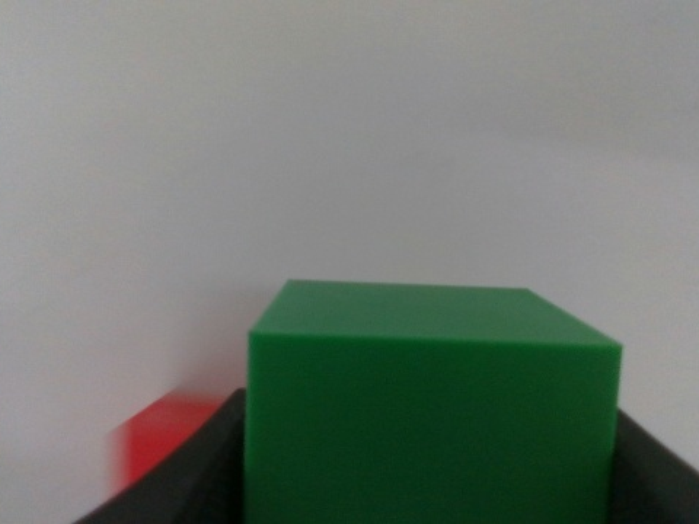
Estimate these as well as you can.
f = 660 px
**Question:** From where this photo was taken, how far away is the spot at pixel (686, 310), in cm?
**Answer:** About 25.1 cm.

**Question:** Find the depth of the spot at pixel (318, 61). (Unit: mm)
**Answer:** Its depth is about 253 mm.

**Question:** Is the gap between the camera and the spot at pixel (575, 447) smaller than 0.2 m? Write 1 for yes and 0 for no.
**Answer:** 1

